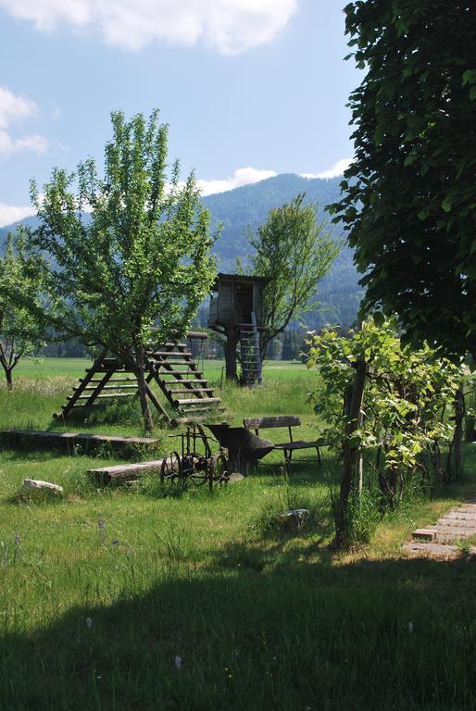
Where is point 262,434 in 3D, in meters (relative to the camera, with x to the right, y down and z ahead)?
(0.66, 2.13, 18.17)

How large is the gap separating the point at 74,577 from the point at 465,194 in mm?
4379

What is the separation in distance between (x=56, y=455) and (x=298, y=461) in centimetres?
534

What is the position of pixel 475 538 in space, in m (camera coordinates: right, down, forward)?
(2.57, 1.98, 7.31)

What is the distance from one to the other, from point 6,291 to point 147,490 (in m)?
9.38

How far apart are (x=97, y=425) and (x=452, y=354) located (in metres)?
14.3

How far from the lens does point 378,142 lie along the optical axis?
6.02 meters

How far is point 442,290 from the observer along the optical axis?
6047mm

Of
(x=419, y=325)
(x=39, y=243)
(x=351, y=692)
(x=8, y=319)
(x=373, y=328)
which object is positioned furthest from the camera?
(x=8, y=319)

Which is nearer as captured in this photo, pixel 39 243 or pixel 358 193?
pixel 358 193

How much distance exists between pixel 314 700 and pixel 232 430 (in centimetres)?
840

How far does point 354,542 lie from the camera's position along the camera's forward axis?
696 cm

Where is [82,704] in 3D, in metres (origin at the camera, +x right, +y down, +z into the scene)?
(-0.81, 1.83, 3.54)

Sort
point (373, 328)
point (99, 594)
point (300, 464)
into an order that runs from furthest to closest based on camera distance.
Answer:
point (300, 464), point (373, 328), point (99, 594)

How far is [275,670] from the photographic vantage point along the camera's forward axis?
3.89m

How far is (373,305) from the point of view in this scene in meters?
6.44

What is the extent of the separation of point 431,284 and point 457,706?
3.70 metres

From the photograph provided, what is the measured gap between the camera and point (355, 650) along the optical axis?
13.4 ft

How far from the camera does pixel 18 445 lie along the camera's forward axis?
16.1m

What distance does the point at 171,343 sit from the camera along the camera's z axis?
21.6 metres

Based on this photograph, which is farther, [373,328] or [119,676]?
[373,328]

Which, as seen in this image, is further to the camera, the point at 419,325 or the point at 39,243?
the point at 39,243

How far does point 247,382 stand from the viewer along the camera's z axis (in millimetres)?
33812
